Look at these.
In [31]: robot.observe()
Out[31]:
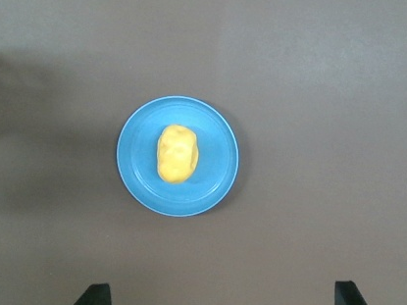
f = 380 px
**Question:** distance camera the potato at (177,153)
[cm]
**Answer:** 59.8 cm

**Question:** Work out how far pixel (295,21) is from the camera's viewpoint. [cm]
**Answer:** 58.9 cm

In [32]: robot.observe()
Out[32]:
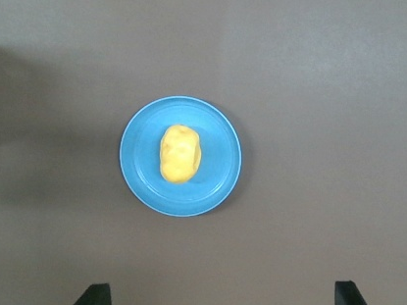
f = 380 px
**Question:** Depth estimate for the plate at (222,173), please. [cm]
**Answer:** 63.8 cm

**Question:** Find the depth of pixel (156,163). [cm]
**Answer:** 65.1 cm

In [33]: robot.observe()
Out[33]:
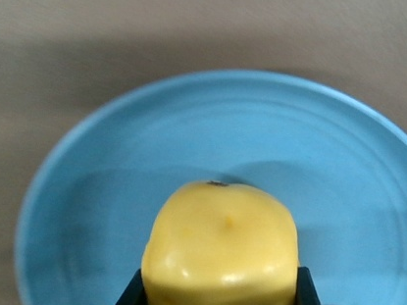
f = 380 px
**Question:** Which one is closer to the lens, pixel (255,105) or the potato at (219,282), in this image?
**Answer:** the potato at (219,282)

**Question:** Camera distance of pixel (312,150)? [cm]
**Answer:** 16.4 cm

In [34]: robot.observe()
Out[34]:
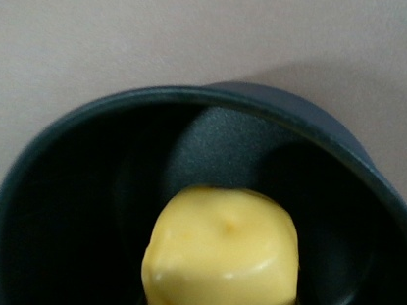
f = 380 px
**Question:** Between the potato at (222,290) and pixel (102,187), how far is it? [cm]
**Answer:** 9.5 cm

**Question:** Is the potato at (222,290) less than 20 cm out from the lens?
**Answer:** yes

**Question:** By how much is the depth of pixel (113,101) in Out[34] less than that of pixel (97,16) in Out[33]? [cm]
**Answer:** 5.5 cm

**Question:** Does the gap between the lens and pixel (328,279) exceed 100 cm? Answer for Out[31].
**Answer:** no

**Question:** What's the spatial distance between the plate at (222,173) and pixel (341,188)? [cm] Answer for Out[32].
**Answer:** 20.4 cm

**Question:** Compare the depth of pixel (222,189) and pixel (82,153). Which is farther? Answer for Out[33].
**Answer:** pixel (82,153)

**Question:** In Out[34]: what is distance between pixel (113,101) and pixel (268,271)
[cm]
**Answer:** 7.4 cm

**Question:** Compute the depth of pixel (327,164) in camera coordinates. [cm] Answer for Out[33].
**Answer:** 16.5 cm

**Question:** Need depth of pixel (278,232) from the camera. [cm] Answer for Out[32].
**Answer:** 64.9 cm

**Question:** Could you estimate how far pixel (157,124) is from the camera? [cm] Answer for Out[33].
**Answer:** 17.0 cm

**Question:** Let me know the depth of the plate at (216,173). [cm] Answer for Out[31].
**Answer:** 64.0 cm

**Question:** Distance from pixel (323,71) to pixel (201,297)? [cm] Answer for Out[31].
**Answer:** 45.1 cm

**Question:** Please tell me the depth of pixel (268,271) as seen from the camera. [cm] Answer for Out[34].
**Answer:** 12.7 cm

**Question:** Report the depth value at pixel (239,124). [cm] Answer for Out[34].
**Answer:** 19.5 cm

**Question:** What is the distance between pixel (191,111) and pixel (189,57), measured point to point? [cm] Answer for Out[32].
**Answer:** 8.8 cm

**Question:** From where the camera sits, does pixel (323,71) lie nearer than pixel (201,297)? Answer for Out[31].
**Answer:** yes

